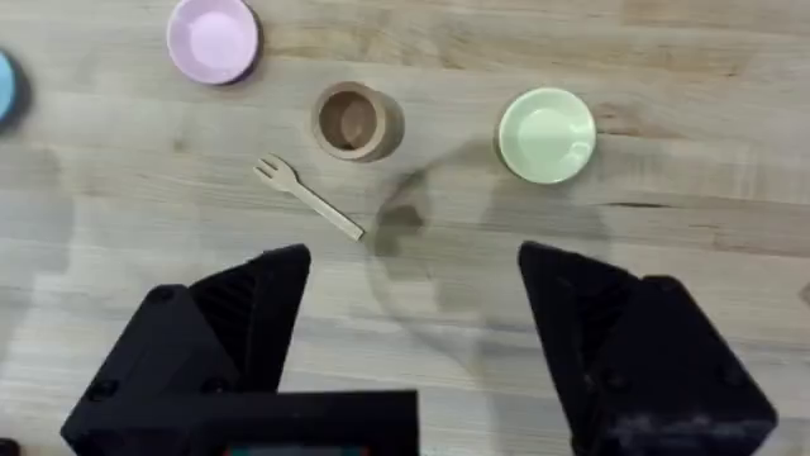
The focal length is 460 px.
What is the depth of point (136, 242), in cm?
42.7
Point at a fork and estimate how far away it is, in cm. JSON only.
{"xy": [274, 171], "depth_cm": 41.4}
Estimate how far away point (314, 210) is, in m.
0.416
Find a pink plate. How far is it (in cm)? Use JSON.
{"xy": [211, 36], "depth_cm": 40.0}
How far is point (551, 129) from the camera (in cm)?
39.3
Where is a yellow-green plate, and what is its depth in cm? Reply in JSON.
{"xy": [547, 128], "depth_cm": 39.3}
